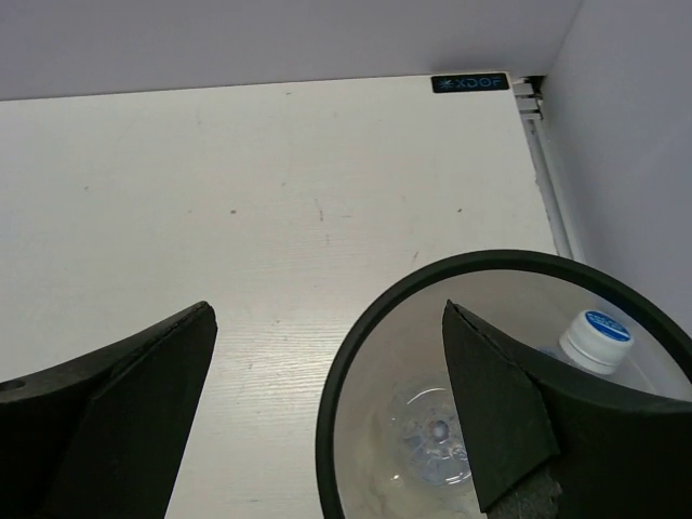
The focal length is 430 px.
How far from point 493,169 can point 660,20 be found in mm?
211

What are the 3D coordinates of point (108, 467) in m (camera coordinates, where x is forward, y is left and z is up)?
(0.085, 0.048, -0.041)

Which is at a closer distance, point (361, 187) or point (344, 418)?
point (344, 418)

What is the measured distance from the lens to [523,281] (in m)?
0.231

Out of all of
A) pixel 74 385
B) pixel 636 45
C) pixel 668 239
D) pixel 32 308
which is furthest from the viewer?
pixel 32 308

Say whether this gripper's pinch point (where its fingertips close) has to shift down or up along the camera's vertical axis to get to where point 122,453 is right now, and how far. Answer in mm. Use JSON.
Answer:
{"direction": "down", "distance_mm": 24}

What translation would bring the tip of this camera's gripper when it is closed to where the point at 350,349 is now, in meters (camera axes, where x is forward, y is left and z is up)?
(0.063, -0.009, -0.025)

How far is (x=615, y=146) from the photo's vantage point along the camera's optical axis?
1.537 ft

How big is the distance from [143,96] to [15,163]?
0.196m

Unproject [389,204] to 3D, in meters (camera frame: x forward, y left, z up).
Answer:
(0.528, -0.054, 0.076)

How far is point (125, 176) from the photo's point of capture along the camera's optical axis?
56.3cm

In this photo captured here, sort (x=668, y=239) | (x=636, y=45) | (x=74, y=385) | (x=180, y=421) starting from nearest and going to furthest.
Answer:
1. (x=74, y=385)
2. (x=180, y=421)
3. (x=668, y=239)
4. (x=636, y=45)

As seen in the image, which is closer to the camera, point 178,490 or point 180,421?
point 180,421

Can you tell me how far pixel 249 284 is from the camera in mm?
492

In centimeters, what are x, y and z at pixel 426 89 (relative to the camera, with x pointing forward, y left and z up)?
(60.3, -11.5, 25.3)

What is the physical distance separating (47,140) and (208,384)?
1.439 ft

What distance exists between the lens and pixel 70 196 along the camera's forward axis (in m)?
0.555

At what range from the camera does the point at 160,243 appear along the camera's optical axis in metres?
0.519

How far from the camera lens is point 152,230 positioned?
0.528 metres

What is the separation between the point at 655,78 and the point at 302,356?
1.467 feet

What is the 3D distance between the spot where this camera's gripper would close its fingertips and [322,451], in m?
0.080

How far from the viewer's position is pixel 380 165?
0.552 m

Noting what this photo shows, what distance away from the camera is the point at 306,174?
0.552 meters

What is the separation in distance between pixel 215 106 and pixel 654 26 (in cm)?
52.5

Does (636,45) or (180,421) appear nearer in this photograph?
(180,421)

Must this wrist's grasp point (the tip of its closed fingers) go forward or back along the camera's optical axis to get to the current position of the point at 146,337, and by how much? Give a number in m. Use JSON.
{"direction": "back", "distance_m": 0.042}

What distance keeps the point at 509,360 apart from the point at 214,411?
15.96 inches
